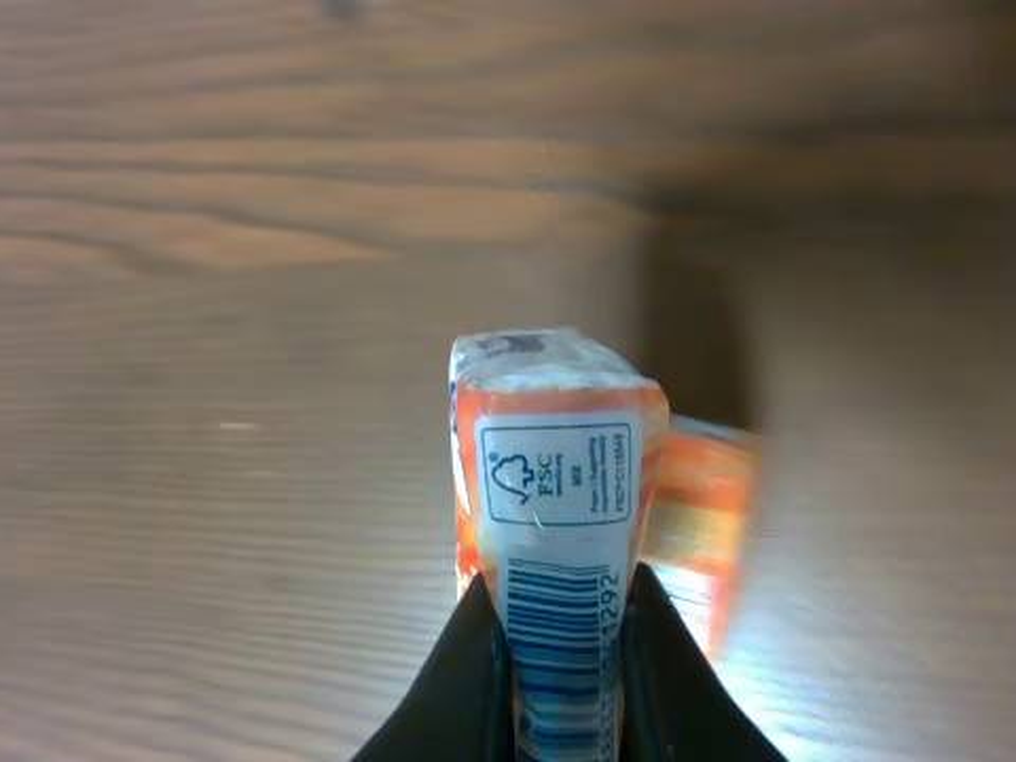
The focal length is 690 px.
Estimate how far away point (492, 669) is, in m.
0.07
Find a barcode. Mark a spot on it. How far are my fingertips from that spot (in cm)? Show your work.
Where the fingertips would meet: at (551, 630), depth ≈ 9.5 cm
Barcode: at (566, 602), depth ≈ 7.2 cm
Ahead = object depth - fingertip depth = 7.2 - 9.5 = -2.3 cm
Right of the fingertips ≈ 0.2 cm
Down from the fingertips ≈ -1.1 cm
Total distance = √(ahead² + right² + down²) = √((-2.3)² + 0.2² + (-1.1)²) = 2.6 cm
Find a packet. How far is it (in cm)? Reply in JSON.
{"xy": [555, 411], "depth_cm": 7.1}
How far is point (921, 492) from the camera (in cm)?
17.4
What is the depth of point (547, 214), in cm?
19.9
